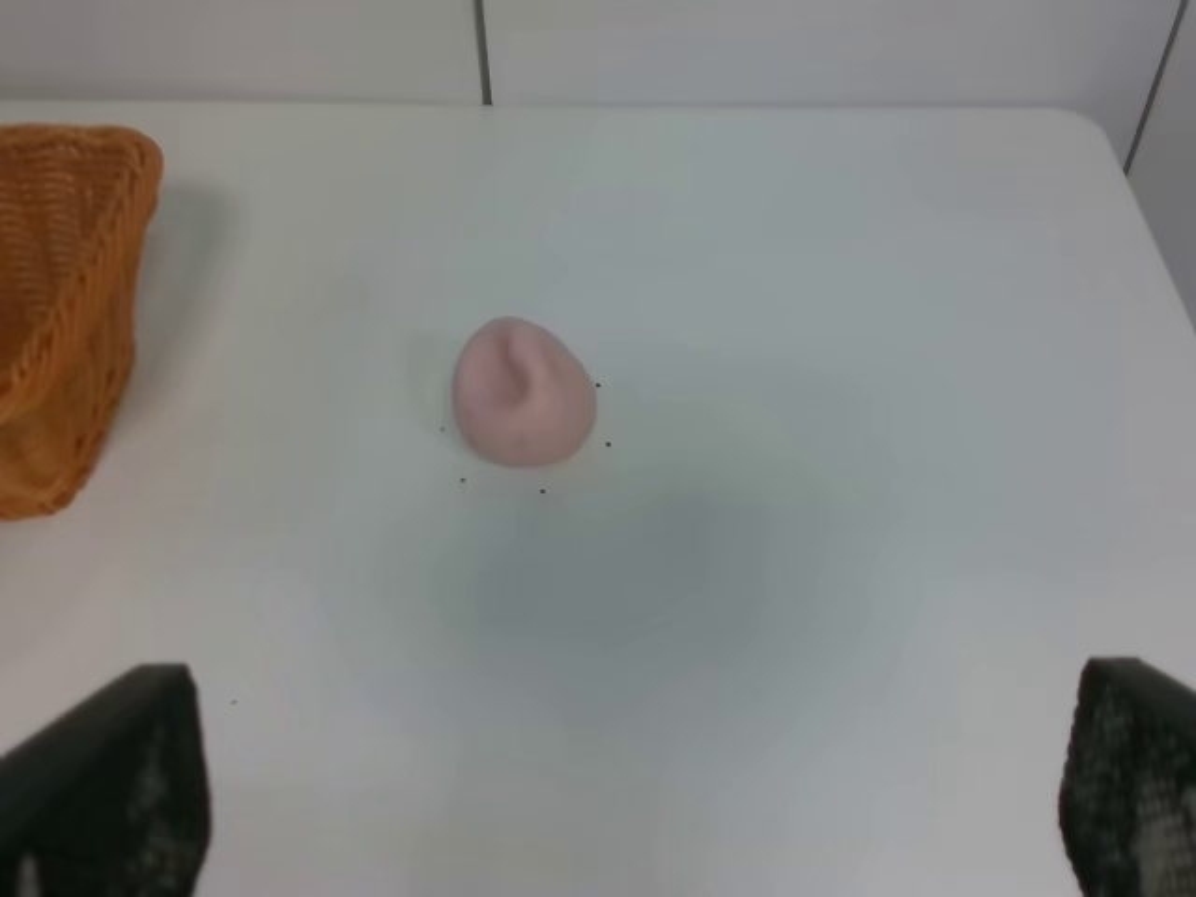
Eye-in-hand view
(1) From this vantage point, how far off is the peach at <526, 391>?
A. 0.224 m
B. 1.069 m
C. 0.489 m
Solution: C
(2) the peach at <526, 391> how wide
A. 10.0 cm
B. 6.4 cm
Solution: B
